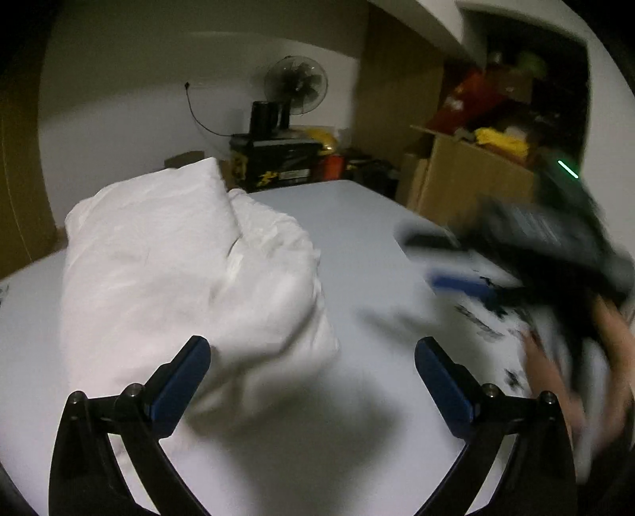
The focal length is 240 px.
Operator: Could you work out the distance between the fan near (296, 85) and the pale table near (357, 222)? Use inches.
Robot: Around 50.9 inches
Operator: From the camera's point of view, which is nearer: the fan near (296, 85) or the pale table near (357, 222)?
Robot: The pale table
Operator: Please tell me the depth of point (131, 111) as seen from the camera. Use inches.
Robot: Around 37.4 inches
Operator: Camera distance of the black box near (274, 161)? Use inches.
Robot: Around 54.3 inches
Operator: How far back from the lens is point (392, 268)? Use inches.
Robot: Around 15.5 inches
Operator: Is point (489, 336) less than 8.5 inches away from where the picture was taken? True or false?
Robot: False
